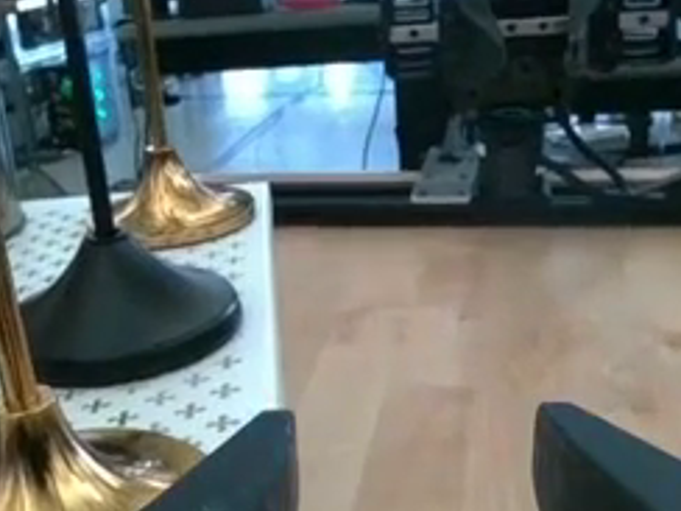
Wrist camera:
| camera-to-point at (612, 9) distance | 56.3 cm |
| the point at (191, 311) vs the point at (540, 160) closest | the point at (191, 311) |
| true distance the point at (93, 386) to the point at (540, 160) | 59.6 cm |
